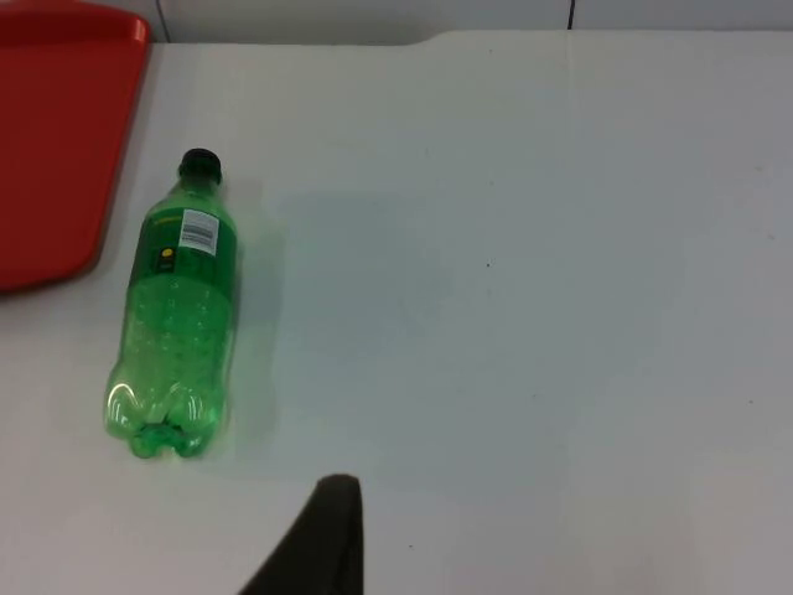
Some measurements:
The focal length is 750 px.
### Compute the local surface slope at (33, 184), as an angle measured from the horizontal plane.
0°

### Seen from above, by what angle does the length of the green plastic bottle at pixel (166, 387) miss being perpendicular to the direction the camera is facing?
88°

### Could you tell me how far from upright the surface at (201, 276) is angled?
50°

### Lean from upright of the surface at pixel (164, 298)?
79°

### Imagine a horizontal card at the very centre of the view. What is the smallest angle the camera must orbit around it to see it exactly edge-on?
49°

